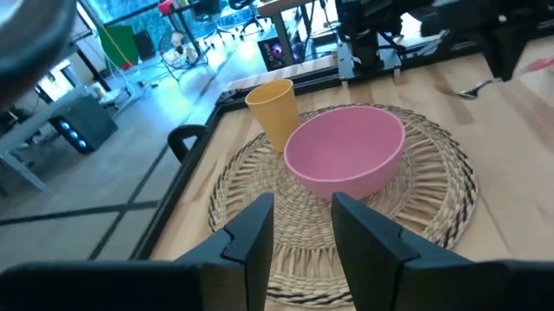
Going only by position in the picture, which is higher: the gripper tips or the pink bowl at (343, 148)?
the pink bowl at (343, 148)
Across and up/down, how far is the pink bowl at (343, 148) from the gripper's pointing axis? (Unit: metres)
right by 0.085 m, down by 0.074 m
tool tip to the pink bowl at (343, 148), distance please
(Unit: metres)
0.326 m
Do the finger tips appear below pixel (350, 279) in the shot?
no
